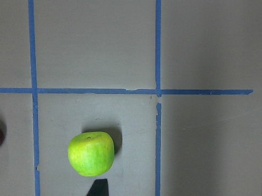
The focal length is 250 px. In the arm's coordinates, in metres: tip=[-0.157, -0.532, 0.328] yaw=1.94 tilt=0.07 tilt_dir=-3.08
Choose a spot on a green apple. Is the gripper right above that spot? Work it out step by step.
Green apple: at (91, 153)
Going straight down, the gripper lands at: (168, 114)
Gap right in the picture: about -0.135 m
Gap up in the picture: about -0.056 m
Picture right, in the arm's axes = (cos(yaw), sin(yaw)) = (cos(1.94), sin(1.94)) = (-0.361, 0.933)
Picture up, in the arm's axes = (-sin(yaw), cos(yaw)) = (-0.933, -0.361)
Move = gap right * picture right + gap up * picture up = -0.135 * (-0.361, 0.933) + (-0.056) * (-0.933, -0.361) = (0.101, -0.106) m
Target = tip + move = (-0.157, -0.532) + (0.101, -0.106) = (-0.056, -0.638) m
Distance to move = sqrt(0.101^2 + (-0.106)^2) = 0.146 m
Lined up (within 0.02 m)? 0.146 >= 0.02, so no
